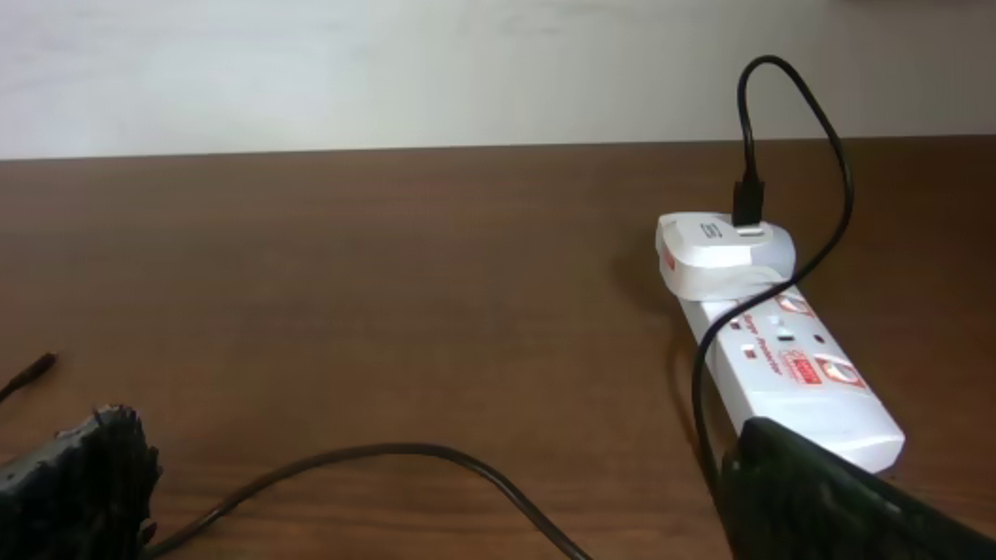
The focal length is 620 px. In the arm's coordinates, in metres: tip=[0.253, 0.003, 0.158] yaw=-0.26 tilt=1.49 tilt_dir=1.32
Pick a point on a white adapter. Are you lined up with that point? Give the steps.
White adapter: pixel (724, 248)
Spot straight below the gripper: below the picture
Offset right in the picture: about 0.148 m
Offset up in the picture: about 0.227 m
Picture right, in the arm's axes = (cos(yaw), sin(yaw)) = (cos(-0.26), sin(-0.26)) = (0.966, -0.257)
Picture up, in the arm's axes = (-sin(yaw), cos(yaw)) = (0.257, 0.966)
Move = offset right * picture right + offset up * picture up = 0.148 * (0.966, -0.257) + 0.227 * (0.257, 0.966) = (0.201, 0.181) m
New position = tip + move = (0.253, 0.003) + (0.201, 0.181) = (0.454, 0.184) m
Length of the move = sqrt(0.201^2 + 0.181^2) = 0.270 m
Lined up (within 0.02 m)? 0.270 >= 0.02, so no
